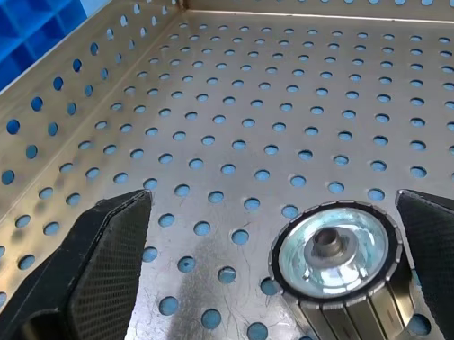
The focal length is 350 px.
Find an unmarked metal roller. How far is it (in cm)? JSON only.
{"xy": [339, 267], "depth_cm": 9.4}
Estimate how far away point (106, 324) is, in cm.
6.8
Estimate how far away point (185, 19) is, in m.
0.26
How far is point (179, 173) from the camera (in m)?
0.17
